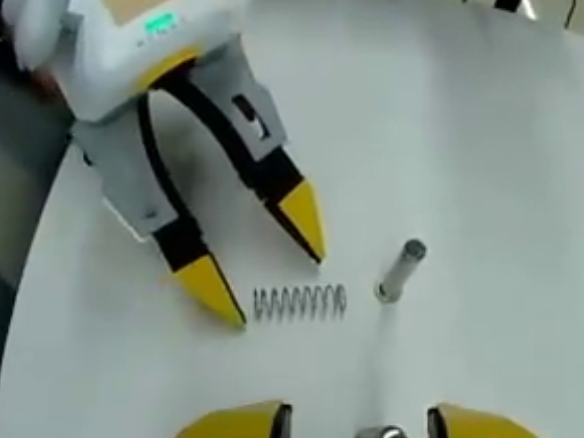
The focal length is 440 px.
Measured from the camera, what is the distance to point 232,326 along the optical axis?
24.5 centimetres

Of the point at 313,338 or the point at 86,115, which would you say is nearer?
the point at 86,115

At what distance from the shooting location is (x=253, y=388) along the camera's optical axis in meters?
0.228

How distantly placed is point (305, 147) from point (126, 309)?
162mm

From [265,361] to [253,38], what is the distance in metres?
0.270

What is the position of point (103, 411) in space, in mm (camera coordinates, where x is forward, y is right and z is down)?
(217, -109, 107)

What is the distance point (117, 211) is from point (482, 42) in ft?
1.209

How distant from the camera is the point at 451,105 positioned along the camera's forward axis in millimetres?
337

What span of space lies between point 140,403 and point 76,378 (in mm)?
43

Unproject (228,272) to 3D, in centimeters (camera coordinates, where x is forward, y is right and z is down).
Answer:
(26.1, -3.8, 3.2)

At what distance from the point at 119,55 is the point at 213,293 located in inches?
5.19

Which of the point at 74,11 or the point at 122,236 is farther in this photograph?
the point at 122,236

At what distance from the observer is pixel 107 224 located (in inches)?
10.75

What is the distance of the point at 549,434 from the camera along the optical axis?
212 mm

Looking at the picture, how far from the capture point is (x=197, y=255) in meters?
0.214

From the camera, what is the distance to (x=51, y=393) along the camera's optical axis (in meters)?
0.219

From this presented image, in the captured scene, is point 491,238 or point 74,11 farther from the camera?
point 491,238

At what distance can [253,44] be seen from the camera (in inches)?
14.18

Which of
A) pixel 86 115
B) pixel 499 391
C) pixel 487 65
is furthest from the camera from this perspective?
pixel 487 65

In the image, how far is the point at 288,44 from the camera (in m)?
0.362

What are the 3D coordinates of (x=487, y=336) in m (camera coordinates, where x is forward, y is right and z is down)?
(0.244, 0.118, 0.073)

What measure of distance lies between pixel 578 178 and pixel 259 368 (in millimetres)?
288

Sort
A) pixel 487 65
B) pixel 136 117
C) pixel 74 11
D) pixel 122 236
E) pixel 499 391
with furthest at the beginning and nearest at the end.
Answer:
pixel 487 65, pixel 122 236, pixel 499 391, pixel 136 117, pixel 74 11
